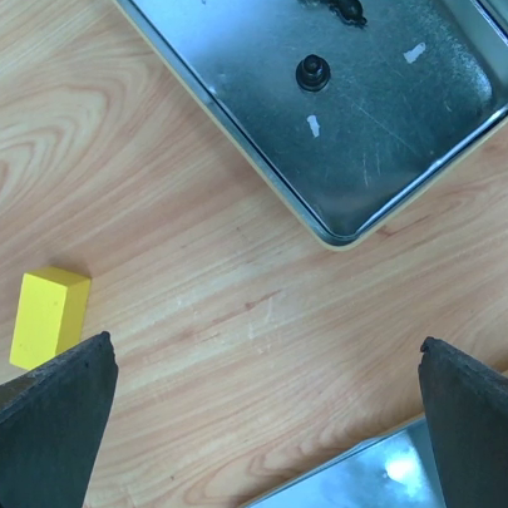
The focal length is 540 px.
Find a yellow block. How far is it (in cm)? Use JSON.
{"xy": [53, 299], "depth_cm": 26.9}
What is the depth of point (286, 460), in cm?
28.9
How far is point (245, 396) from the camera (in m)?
0.287
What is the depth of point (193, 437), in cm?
29.6
